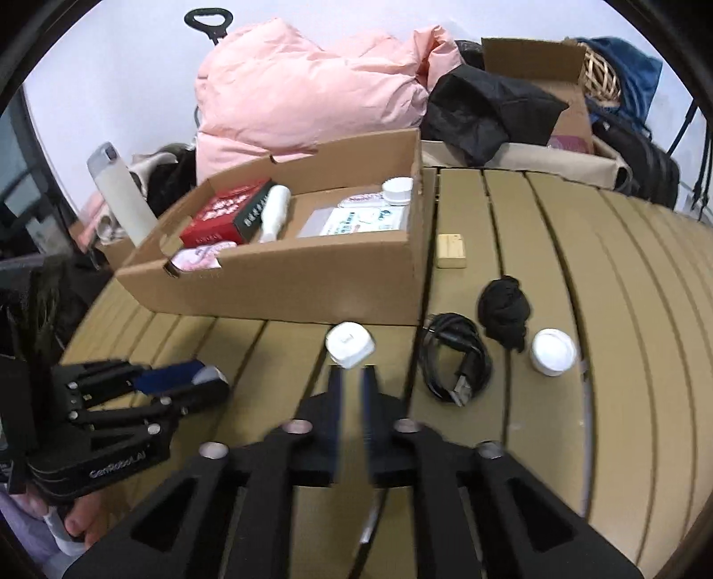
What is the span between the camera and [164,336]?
0.758 ft

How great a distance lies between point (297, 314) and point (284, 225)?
149mm

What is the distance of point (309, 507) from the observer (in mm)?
114

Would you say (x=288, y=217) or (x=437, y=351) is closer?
(x=437, y=351)

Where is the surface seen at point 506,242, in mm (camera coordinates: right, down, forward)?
(131, -51, 204)

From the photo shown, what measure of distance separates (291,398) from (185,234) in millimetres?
262

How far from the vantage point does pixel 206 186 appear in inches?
13.43

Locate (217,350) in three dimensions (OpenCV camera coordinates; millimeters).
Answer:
(-110, 39, 202)

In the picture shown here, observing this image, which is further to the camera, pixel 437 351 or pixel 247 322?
pixel 247 322

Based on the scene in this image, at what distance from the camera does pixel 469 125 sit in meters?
0.295

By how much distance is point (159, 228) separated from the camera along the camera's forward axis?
27.9 centimetres

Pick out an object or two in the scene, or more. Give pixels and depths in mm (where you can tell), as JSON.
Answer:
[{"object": "small beige block", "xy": [451, 252], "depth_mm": 195}, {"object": "coiled black cable", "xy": [459, 356]}, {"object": "white round jar", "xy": [553, 352], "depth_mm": 128}, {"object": "white charger cube", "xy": [349, 344], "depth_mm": 167}]

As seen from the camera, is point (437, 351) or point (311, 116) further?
point (311, 116)

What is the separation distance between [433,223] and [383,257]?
139 mm

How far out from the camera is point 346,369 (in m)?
0.165

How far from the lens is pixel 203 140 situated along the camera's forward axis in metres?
0.349

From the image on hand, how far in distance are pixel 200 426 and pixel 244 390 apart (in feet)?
0.148

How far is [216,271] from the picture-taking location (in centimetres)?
17.3
